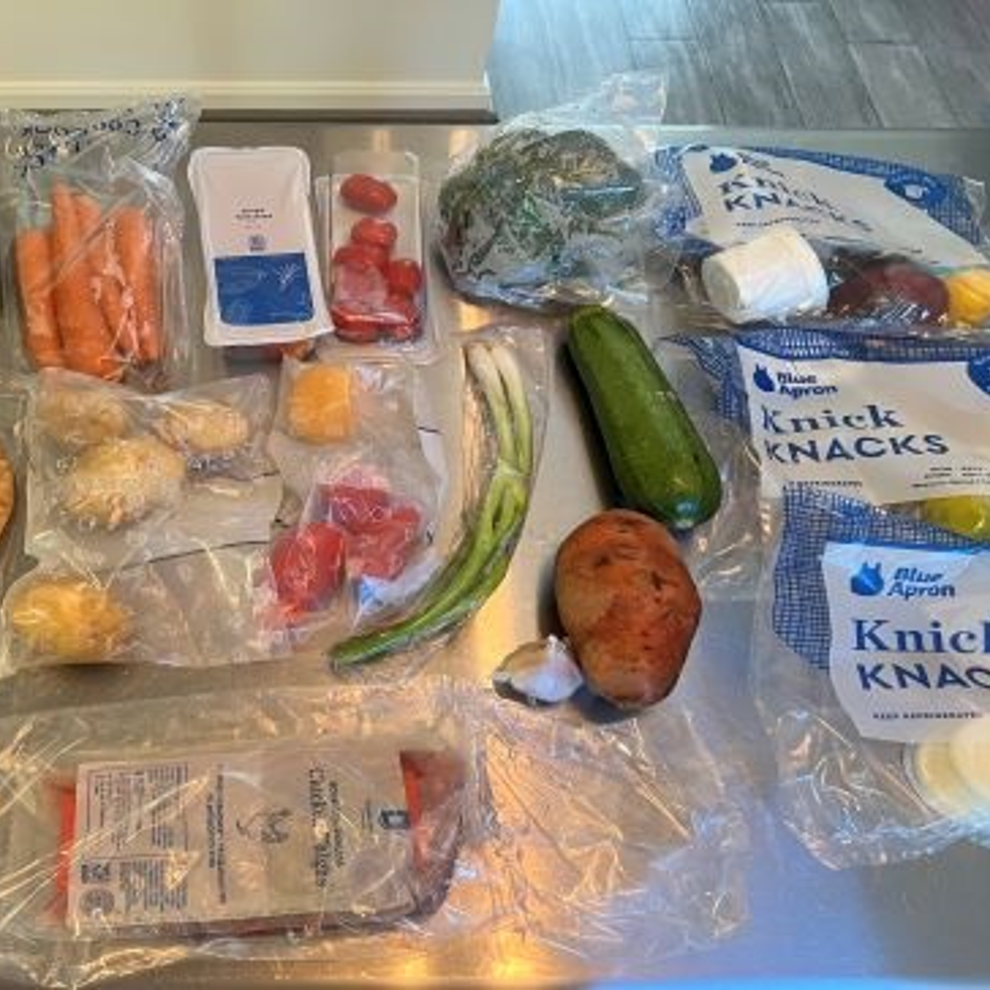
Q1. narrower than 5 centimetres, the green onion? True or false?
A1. true

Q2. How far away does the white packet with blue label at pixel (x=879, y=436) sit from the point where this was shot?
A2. 77.2 centimetres

